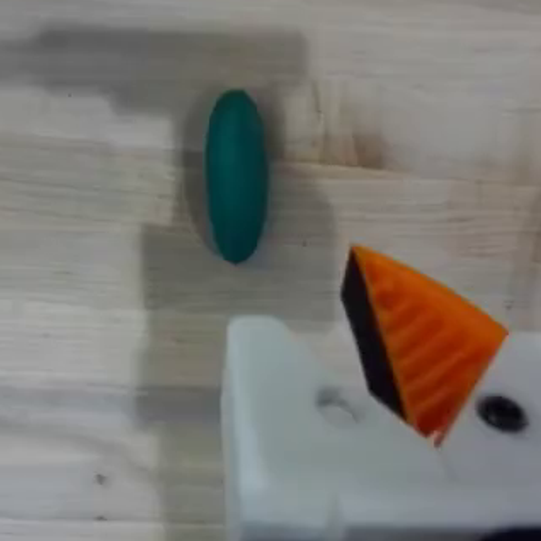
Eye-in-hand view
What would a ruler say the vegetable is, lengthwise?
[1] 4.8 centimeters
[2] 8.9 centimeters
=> [2] 8.9 centimeters
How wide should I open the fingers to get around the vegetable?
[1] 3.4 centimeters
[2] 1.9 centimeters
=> [1] 3.4 centimeters
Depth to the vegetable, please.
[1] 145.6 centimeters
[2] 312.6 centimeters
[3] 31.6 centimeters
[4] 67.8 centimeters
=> [3] 31.6 centimeters
